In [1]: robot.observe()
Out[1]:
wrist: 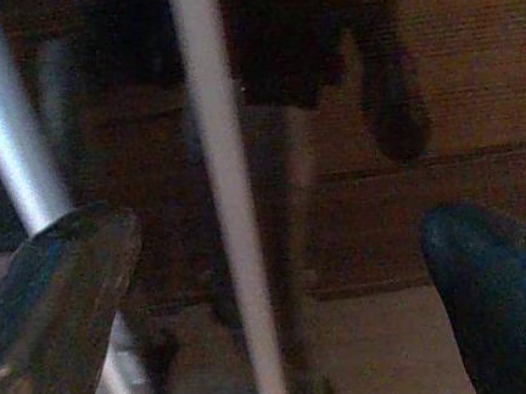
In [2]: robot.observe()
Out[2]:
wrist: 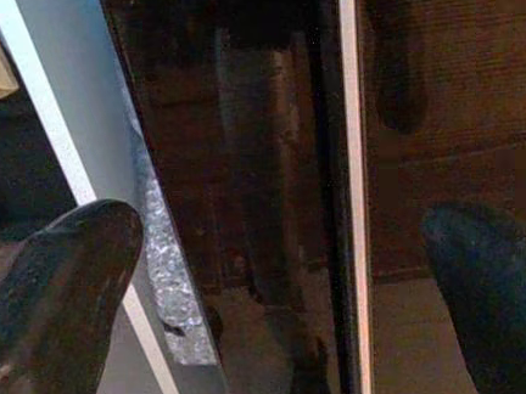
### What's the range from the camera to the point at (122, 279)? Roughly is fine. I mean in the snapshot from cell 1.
91 millimetres

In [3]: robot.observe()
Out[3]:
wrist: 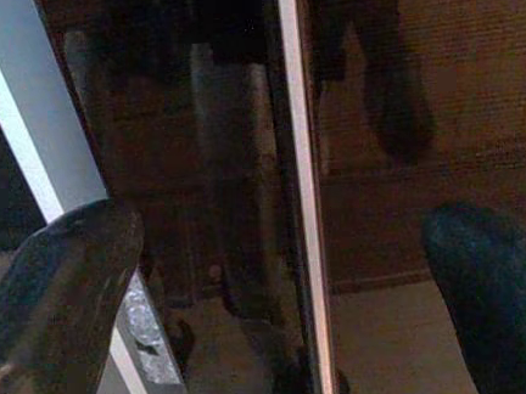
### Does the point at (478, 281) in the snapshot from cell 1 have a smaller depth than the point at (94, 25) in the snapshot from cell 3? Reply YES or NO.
YES

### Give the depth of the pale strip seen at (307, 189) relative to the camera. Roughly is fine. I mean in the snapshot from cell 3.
116 millimetres

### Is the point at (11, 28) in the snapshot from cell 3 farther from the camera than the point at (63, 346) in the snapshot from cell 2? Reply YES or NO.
YES

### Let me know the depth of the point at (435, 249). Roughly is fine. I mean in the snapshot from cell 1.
97 millimetres

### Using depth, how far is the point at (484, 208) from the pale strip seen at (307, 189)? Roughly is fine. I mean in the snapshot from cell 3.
39 millimetres

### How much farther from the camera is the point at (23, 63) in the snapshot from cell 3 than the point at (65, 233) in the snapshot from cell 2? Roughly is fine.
248 millimetres

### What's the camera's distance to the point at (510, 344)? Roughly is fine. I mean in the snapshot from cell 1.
72 millimetres

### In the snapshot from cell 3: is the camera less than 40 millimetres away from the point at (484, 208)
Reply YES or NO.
NO

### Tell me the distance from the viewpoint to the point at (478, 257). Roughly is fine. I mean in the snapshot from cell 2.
82 millimetres

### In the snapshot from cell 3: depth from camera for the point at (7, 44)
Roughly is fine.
310 millimetres

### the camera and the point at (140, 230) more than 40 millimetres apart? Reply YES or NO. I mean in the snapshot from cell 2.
YES

